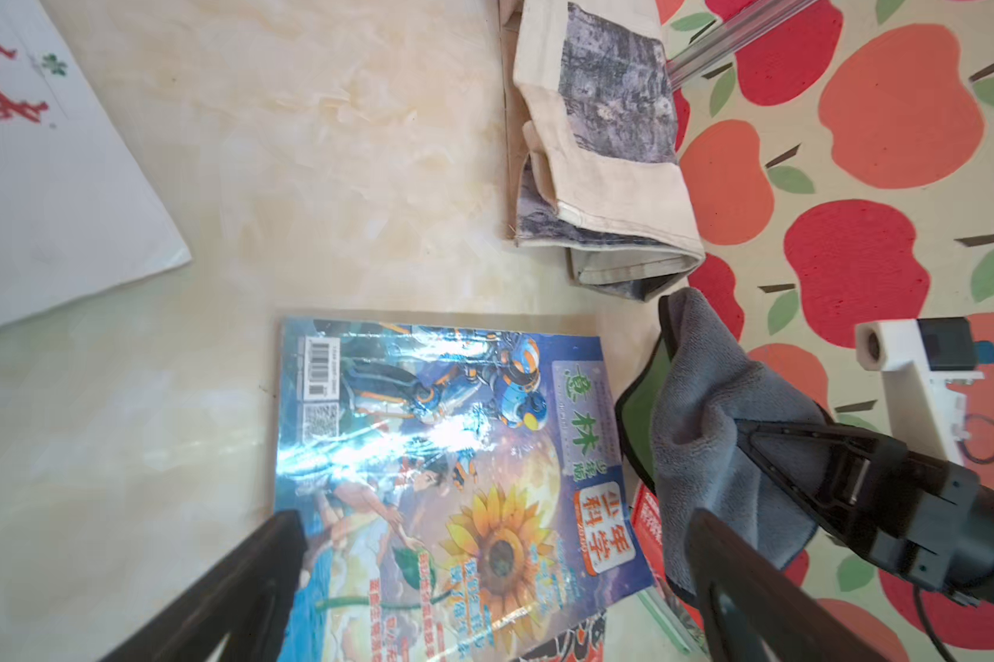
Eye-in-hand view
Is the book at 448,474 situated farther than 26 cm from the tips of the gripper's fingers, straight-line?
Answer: Nope.
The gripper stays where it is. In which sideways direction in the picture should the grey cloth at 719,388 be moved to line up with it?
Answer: left
